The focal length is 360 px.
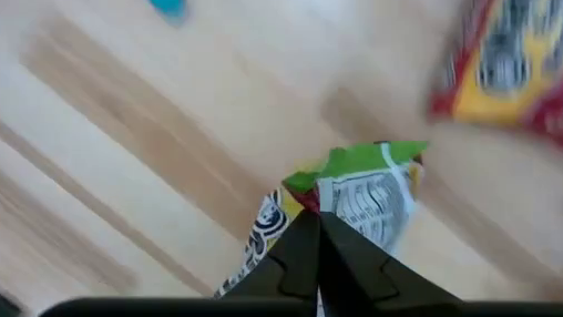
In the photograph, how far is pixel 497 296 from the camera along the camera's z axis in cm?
22.8

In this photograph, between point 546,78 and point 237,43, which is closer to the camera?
point 546,78

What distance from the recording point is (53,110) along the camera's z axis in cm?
21.6

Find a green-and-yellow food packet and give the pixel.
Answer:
[357,197]

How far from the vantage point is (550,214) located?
0.729 feet

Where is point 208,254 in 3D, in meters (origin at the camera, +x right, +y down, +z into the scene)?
(-0.046, 0.060, 0.225)

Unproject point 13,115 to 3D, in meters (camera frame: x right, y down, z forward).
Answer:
(-0.161, -0.026, 0.216)

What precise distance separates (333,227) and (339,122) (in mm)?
135

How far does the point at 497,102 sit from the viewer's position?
0.611 feet

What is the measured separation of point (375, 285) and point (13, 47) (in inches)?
9.66

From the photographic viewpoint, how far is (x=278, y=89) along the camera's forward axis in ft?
0.703

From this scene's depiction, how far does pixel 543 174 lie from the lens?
0.720 feet

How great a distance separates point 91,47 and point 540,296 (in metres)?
0.320

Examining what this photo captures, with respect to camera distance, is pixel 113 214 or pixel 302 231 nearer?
pixel 302 231

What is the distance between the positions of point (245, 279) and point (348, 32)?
0.181 metres

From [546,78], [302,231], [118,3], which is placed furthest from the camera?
[118,3]

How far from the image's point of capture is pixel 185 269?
0.743 ft

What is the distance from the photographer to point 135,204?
22.2cm
